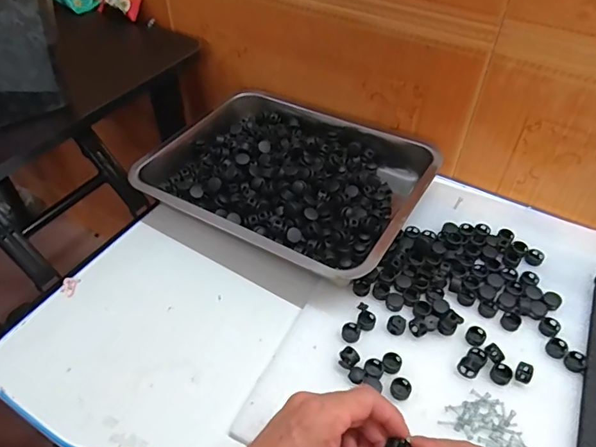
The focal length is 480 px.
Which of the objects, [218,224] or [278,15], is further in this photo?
[278,15]

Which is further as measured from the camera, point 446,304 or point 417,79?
point 417,79

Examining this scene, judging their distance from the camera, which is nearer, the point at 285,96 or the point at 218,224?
the point at 218,224

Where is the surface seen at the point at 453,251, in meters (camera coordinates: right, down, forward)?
(0.166, 0.030, 0.506)

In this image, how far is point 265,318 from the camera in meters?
0.473

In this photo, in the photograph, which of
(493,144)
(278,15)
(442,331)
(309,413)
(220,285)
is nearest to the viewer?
(309,413)

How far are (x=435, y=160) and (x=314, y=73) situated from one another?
20.0cm

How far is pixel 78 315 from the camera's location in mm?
473

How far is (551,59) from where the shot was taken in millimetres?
471

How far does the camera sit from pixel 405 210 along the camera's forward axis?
1.618 ft

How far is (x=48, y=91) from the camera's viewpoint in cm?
53.4

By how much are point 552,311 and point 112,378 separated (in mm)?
417

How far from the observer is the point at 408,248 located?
508 millimetres

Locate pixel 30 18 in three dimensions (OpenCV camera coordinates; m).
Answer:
(-0.282, -0.216, 0.499)

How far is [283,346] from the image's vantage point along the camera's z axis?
0.446 m

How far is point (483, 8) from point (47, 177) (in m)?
1.325

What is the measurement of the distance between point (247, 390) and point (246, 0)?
48.7 centimetres

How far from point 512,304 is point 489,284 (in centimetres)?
2.8

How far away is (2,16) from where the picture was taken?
48.6 cm

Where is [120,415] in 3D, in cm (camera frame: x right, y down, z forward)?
(-15.1, 16.4, 40.5)

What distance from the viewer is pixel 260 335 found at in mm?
459

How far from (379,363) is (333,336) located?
1.91 inches

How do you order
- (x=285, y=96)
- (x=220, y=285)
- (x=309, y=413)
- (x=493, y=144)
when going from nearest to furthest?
(x=309, y=413), (x=220, y=285), (x=493, y=144), (x=285, y=96)
